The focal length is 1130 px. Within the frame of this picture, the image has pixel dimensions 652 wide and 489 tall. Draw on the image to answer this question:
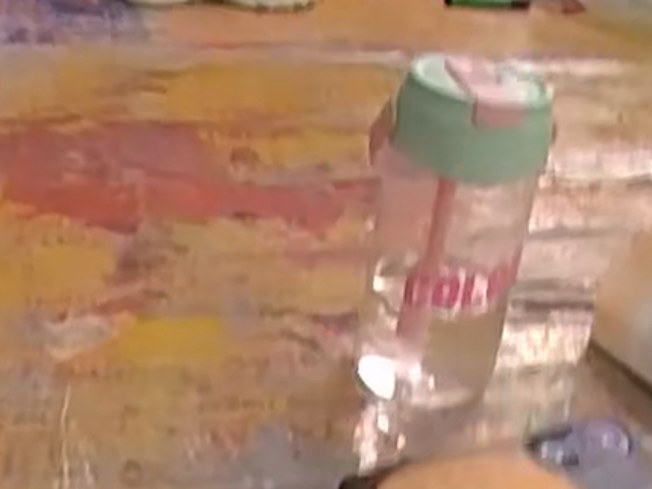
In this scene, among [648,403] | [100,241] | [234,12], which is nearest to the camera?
[648,403]

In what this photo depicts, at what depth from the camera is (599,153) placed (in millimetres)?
1049

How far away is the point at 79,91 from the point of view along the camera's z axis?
1.021m

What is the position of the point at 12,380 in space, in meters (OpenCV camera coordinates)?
(-0.170, 0.073, 0.621)

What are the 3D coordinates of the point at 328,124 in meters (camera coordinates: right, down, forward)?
(0.002, -0.110, 1.032)

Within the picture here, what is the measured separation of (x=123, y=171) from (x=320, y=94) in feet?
1.029

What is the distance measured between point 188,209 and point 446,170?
0.290m

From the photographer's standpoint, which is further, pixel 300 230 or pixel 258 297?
pixel 300 230

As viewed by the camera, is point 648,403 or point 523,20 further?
point 523,20

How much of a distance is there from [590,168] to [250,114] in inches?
12.19

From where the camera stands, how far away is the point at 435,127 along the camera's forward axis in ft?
1.931

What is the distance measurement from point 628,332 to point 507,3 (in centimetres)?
93.5

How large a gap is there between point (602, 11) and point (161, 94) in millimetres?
676

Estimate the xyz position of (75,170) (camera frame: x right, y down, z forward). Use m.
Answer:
(-0.198, -0.059, 0.891)

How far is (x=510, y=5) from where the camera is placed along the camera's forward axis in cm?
155.2

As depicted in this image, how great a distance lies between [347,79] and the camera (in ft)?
3.861

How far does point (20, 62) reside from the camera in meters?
1.067

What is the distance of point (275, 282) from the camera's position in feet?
2.486

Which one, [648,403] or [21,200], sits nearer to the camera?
[648,403]

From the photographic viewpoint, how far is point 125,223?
786 mm

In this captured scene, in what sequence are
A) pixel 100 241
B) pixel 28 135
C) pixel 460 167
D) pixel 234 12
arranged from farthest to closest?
pixel 234 12
pixel 28 135
pixel 100 241
pixel 460 167

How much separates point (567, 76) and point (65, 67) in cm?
56.3

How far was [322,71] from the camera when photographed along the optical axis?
1166mm
